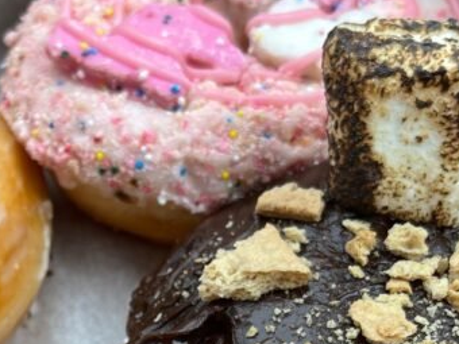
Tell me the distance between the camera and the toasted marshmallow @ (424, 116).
0.321 m
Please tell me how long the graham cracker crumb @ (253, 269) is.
0.019 m
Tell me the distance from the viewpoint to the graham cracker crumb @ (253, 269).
0.320 m
